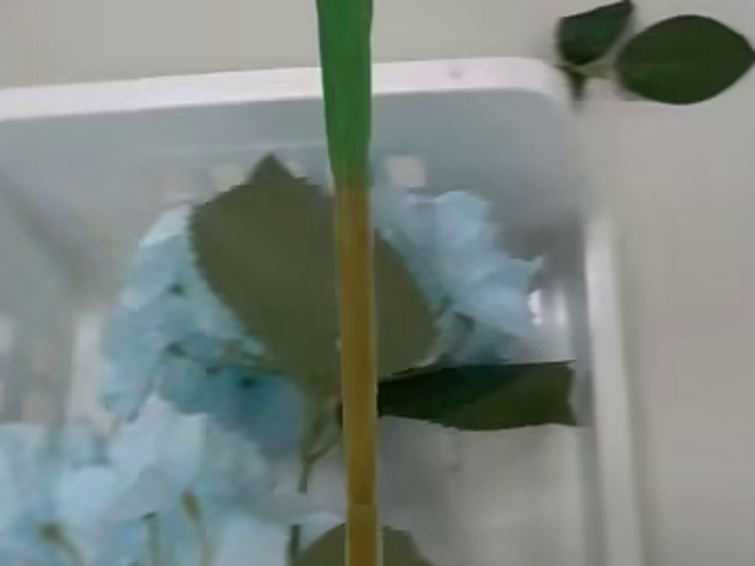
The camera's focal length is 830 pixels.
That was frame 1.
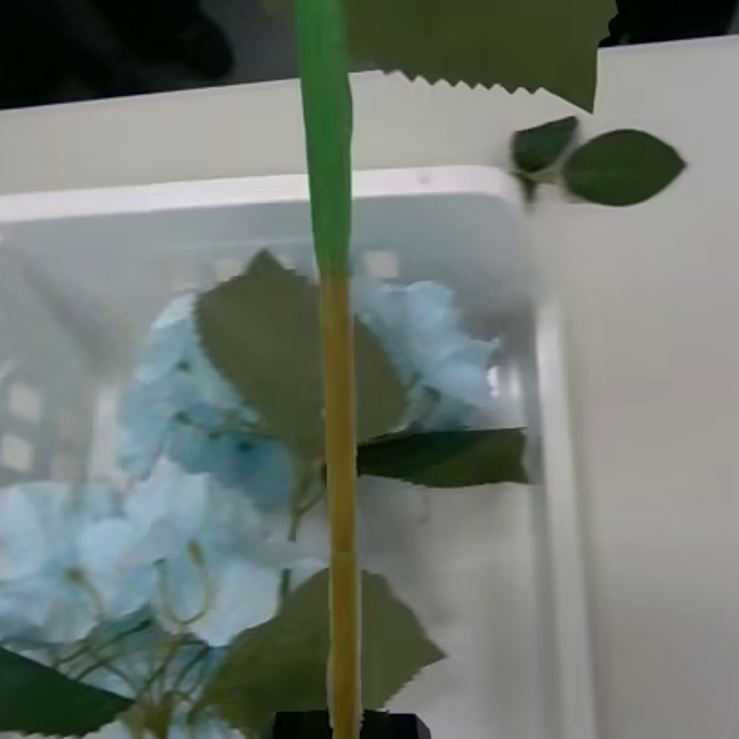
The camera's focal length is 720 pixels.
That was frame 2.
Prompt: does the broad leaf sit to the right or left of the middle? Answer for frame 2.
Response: right

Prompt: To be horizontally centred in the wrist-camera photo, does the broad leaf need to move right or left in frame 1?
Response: left

